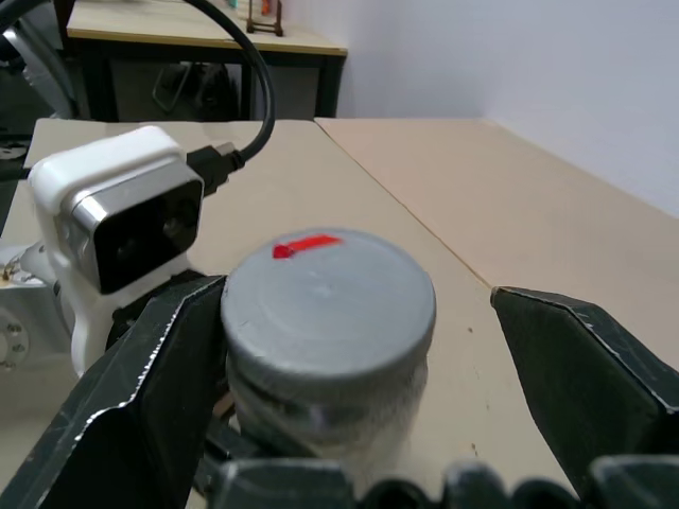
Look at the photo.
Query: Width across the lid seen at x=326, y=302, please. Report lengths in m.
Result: about 0.044 m
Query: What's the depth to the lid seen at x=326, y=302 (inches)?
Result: about 3.5 in
